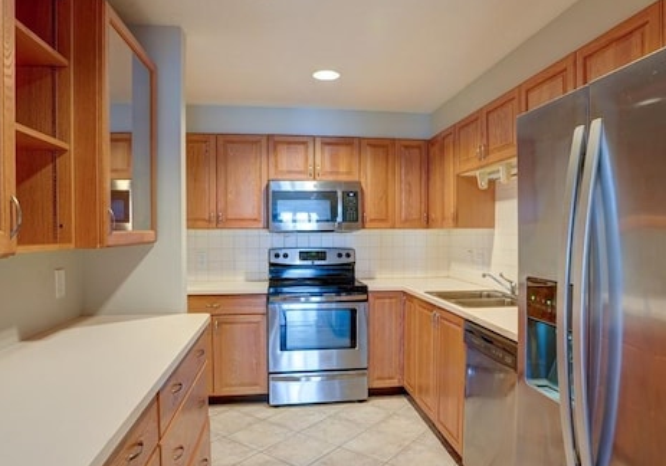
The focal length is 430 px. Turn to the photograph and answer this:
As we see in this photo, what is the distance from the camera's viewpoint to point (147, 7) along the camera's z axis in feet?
6.85

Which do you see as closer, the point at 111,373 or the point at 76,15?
the point at 111,373

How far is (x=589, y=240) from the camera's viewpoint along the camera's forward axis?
3.36 ft

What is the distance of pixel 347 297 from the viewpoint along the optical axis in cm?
324

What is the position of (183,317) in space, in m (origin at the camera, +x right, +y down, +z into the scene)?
(-0.74, 0.42, 2.17)

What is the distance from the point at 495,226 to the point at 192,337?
226cm

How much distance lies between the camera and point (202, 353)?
2056 mm

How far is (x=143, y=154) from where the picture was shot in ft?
6.93

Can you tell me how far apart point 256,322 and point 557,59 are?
2.54 metres

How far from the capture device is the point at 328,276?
3.65 metres

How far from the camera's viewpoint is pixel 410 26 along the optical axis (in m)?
2.19

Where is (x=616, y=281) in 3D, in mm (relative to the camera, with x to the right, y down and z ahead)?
(669, 114, 974)

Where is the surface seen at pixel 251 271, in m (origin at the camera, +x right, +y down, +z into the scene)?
(-0.70, 0.34, 3.75)

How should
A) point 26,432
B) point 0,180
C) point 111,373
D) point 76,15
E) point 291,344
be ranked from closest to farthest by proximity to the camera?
point 26,432 → point 0,180 → point 111,373 → point 76,15 → point 291,344

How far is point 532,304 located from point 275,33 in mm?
1850

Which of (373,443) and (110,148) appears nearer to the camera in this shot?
(110,148)

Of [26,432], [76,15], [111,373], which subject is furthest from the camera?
[76,15]

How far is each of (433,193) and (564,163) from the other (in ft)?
8.02

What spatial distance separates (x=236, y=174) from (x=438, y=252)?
1.91 meters

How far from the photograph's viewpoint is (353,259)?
3.71m

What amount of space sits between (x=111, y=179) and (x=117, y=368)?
76cm

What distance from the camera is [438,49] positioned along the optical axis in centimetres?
246

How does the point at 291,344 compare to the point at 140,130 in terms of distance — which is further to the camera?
the point at 291,344
